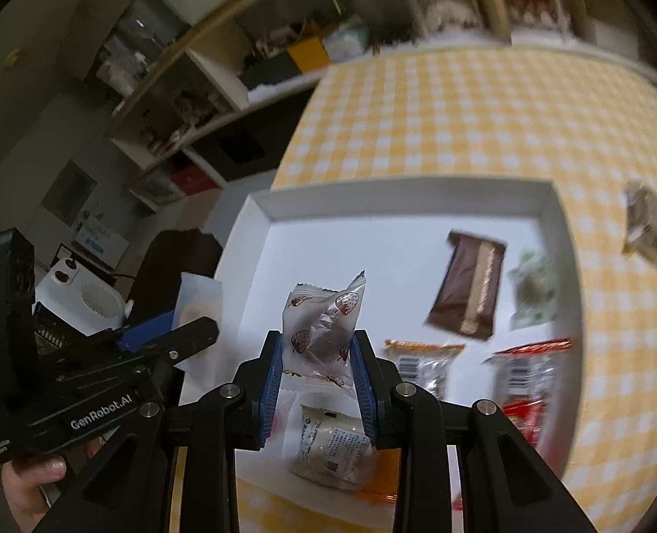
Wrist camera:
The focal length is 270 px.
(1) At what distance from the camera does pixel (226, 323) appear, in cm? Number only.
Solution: 26.7
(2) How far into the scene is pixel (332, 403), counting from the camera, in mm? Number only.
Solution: 201
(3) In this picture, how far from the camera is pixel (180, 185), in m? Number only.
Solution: 1.091
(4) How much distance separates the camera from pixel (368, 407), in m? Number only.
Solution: 0.074
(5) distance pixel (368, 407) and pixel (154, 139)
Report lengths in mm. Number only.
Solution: 1334
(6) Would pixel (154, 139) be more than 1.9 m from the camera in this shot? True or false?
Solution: false
